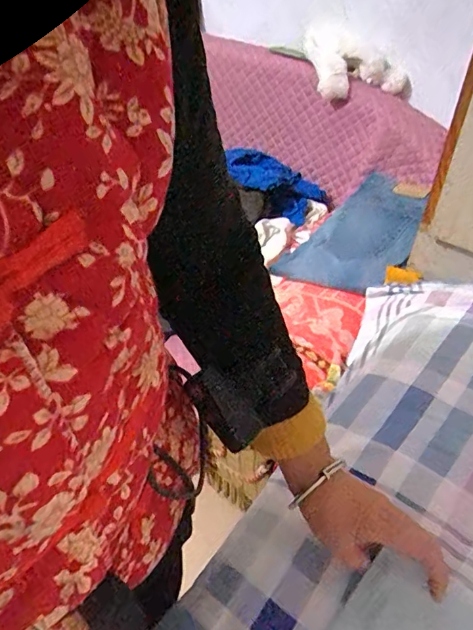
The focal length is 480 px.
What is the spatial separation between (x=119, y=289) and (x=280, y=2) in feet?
4.641

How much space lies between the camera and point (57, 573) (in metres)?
0.198

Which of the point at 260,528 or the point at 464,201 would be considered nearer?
the point at 260,528

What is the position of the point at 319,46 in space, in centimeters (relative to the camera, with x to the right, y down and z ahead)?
(20.5, -66.3, 118.8)

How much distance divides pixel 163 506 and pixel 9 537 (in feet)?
0.702

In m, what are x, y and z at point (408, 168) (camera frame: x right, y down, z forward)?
(0.384, -0.327, 1.072)

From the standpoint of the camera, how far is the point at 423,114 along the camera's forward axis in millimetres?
1047

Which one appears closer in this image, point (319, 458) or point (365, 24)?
point (319, 458)

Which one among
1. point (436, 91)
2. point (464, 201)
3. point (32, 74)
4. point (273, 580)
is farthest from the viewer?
point (436, 91)

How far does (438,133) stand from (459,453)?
743 mm

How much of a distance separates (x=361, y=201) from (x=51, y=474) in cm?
105.3

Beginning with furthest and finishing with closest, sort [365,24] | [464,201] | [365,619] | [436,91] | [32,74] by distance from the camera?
[365,24]
[436,91]
[464,201]
[365,619]
[32,74]

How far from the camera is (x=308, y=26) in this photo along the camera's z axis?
1.237 m

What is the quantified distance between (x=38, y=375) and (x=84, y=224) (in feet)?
0.165

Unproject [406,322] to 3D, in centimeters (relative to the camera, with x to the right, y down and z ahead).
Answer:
(25.3, 1.1, 71.5)

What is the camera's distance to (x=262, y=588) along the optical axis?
46.5cm

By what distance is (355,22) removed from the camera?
113.6cm

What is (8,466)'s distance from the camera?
139 mm

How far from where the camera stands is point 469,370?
629 mm

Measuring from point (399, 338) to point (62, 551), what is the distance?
59.3 centimetres

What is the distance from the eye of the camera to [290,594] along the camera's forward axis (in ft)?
1.493

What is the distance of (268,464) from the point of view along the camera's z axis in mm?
979
